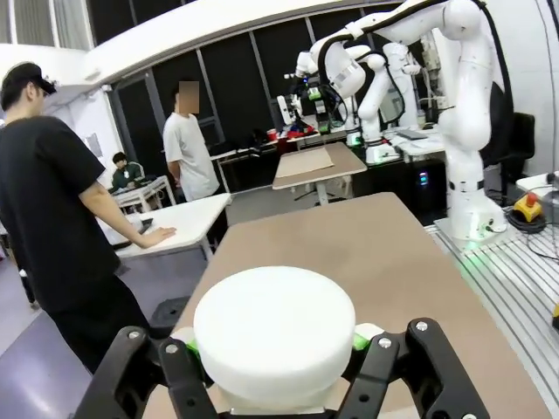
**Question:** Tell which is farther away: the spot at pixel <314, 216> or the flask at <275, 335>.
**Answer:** spot at pixel <314, 216>

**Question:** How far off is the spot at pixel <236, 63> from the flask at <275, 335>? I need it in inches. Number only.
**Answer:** 202

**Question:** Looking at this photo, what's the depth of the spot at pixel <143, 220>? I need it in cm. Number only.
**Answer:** 146

